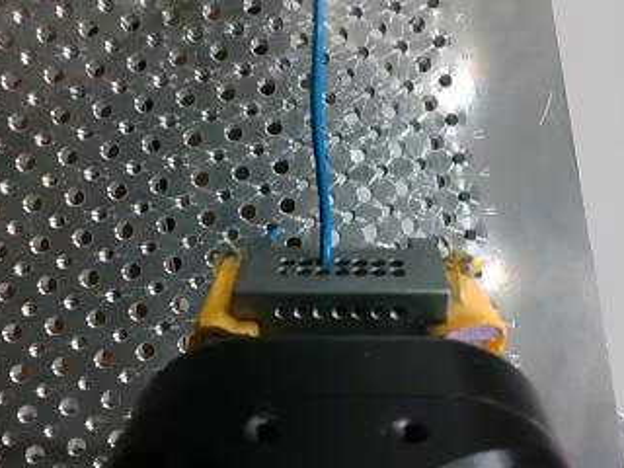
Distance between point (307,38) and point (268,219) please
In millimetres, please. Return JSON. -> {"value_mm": 98}
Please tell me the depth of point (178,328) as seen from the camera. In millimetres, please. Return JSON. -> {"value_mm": 297}
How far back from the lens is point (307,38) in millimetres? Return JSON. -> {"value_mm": 311}
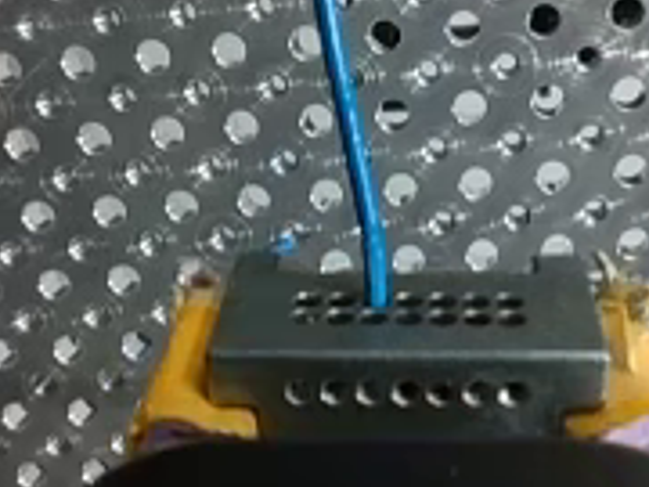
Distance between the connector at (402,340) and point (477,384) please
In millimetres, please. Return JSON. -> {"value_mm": 9}
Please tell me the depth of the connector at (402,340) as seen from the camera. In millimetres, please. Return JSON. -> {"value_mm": 115}
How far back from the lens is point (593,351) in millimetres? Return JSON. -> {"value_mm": 112}
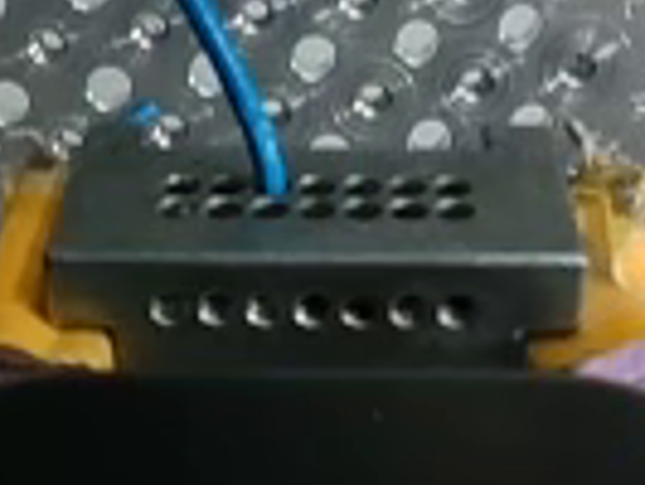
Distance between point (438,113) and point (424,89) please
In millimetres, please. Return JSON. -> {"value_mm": 6}
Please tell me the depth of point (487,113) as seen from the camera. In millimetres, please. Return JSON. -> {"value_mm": 312}
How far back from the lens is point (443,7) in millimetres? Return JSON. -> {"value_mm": 303}
